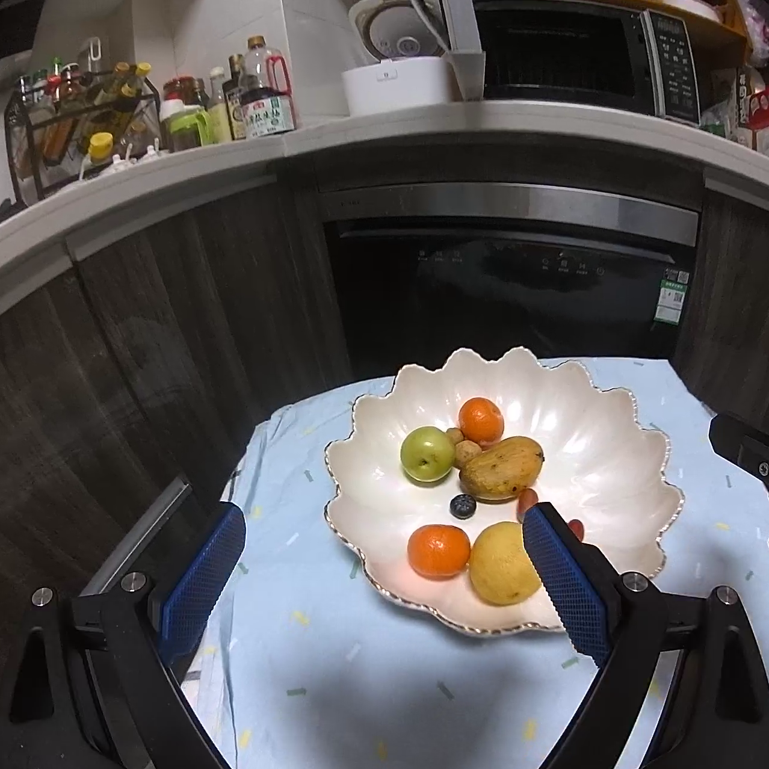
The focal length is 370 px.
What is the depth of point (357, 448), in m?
0.312
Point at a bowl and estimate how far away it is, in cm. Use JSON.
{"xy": [617, 428], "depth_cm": 29.5}
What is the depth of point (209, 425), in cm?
49.1
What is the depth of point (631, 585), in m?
0.064
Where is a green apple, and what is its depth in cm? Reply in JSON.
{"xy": [425, 453], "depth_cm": 30.6}
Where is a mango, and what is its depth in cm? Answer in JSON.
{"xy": [503, 467], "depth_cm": 28.8}
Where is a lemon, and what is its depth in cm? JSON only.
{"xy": [503, 564], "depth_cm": 20.6}
